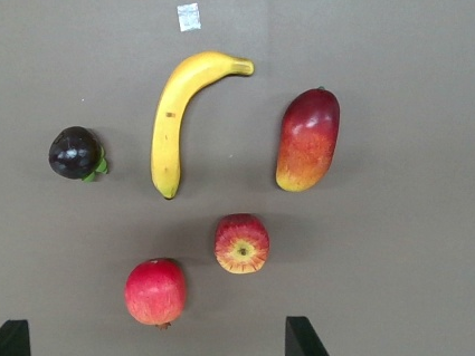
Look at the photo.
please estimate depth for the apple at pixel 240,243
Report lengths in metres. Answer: Approximately 0.495 metres
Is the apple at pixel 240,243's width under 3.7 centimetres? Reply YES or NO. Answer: NO
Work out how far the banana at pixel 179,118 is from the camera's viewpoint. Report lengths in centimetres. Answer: Approximately 50.0 centimetres
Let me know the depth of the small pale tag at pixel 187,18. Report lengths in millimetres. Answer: Approximately 508 millimetres
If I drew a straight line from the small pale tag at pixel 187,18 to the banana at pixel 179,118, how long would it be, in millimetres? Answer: Approximately 120 millimetres
